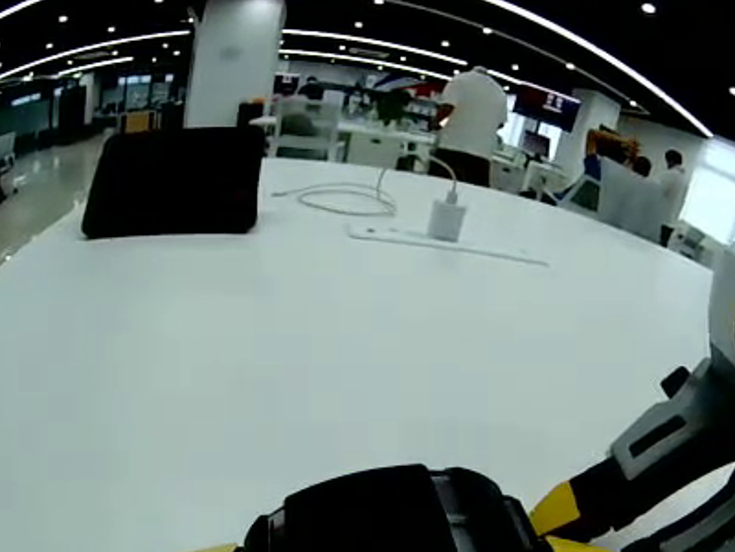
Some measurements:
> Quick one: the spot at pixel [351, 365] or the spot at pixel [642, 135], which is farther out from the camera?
spot at pixel [642, 135]
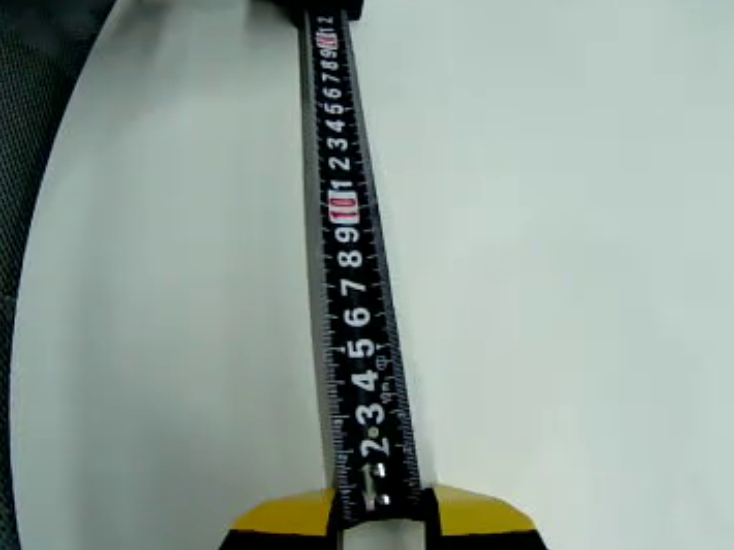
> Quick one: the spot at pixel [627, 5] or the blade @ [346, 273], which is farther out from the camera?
spot at pixel [627, 5]
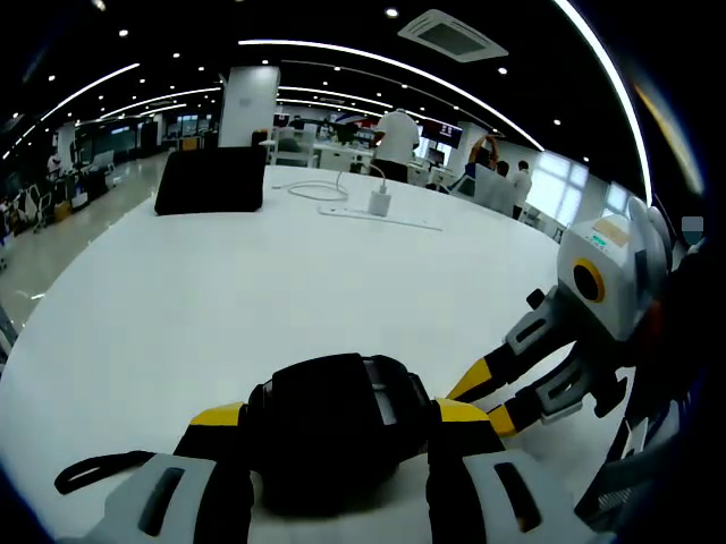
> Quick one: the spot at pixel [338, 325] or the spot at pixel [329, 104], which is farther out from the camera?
spot at pixel [329, 104]
